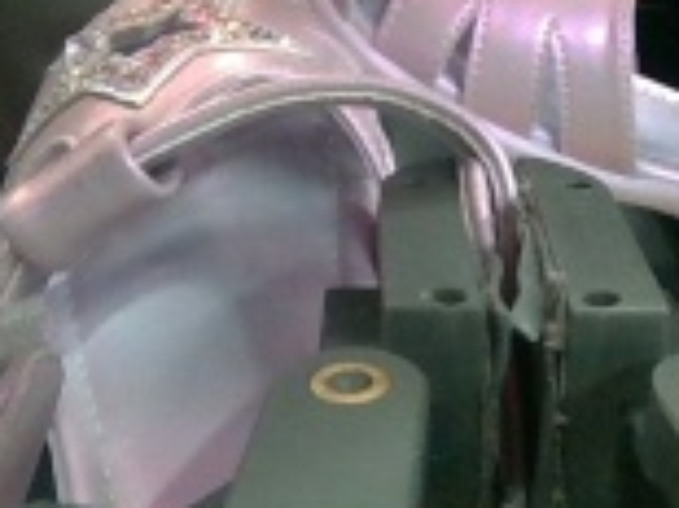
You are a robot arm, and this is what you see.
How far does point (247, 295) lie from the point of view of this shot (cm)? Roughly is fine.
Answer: 14
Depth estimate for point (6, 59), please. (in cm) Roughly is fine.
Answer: 24
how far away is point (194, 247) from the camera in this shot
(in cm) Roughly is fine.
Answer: 14
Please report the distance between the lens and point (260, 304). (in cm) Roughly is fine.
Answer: 14
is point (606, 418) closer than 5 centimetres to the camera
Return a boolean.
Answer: False
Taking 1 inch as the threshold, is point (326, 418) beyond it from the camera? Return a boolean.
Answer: True
